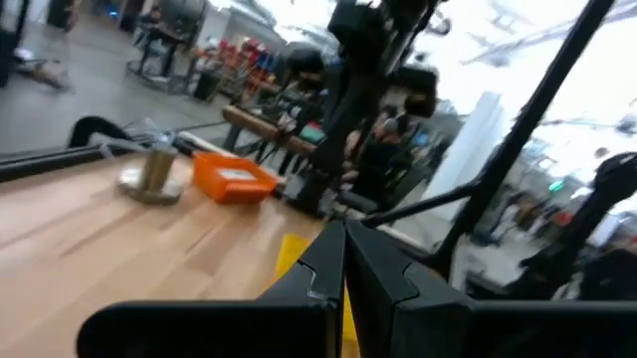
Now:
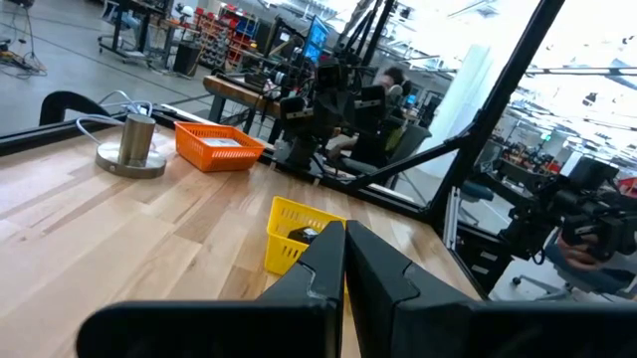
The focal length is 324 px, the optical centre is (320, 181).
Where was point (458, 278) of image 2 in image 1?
hidden
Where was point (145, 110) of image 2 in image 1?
[167, 138]
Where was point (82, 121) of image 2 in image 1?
[107, 146]
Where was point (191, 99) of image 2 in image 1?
[207, 125]
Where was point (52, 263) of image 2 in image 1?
[68, 286]
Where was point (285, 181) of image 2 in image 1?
[295, 217]
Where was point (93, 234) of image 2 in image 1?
[108, 259]
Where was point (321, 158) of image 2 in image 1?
[332, 195]
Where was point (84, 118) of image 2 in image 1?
[109, 143]
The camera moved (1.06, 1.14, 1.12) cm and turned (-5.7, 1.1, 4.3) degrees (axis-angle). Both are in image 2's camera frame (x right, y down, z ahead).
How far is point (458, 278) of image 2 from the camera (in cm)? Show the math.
Same point in image 1: hidden, so can't triangulate
Depth ≈ 60.0 cm
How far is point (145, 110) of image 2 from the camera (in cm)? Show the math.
Same point in image 1: (167, 138)
Lens distortion: small
Without the rotation = (167, 138) rotated by (5.7, -1.1, -4.3) degrees = (153, 116)
Shift in x = 153 - 145 = 8 px, too small to triangulate
Depth ≈ 72.2 cm
